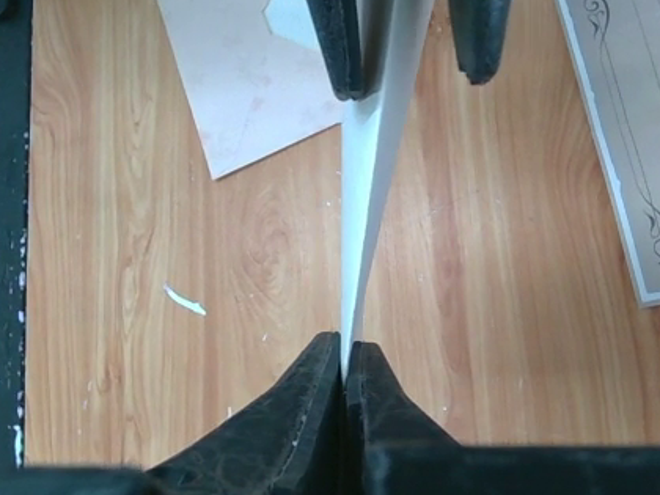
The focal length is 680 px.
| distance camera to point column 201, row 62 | 17 inches |
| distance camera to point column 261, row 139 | 16 inches |
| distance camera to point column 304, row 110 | 16 inches |
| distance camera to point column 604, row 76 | 14 inches |
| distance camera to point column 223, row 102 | 16 inches |
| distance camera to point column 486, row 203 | 14 inches |
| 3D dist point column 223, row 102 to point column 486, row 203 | 7 inches |
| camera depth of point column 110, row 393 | 16 inches |
